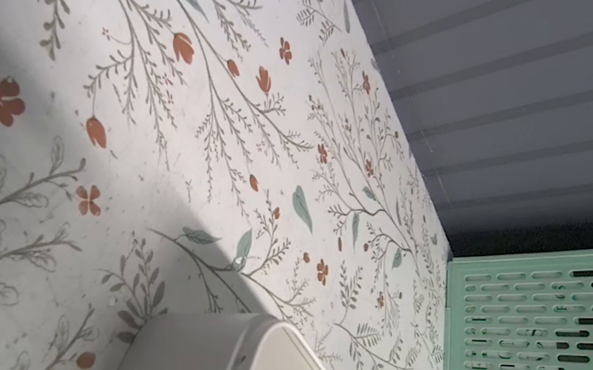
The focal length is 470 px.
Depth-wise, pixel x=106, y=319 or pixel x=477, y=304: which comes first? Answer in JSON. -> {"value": "pixel x=106, y=319"}
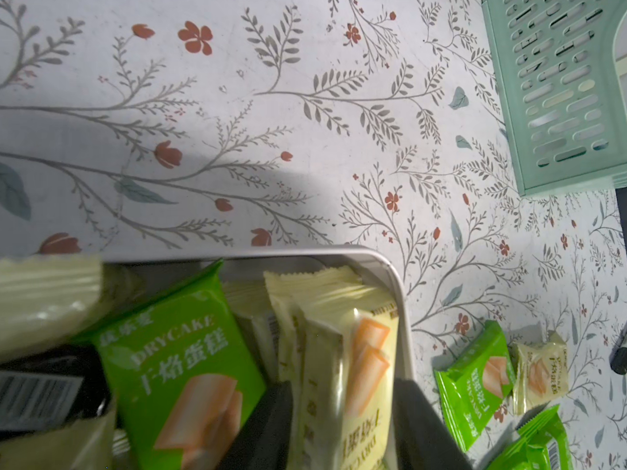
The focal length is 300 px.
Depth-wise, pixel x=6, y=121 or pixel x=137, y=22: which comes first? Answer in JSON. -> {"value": "pixel x=6, y=121"}
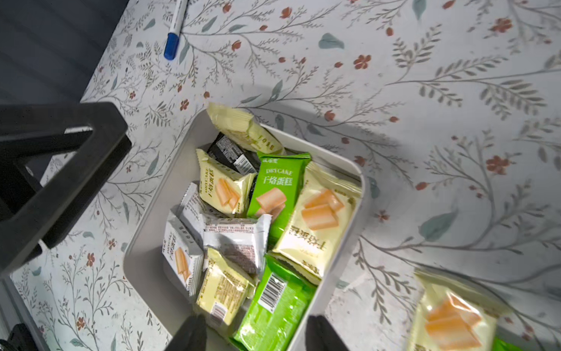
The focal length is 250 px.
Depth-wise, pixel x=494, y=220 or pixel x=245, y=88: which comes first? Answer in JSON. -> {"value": "pixel x=494, y=220"}
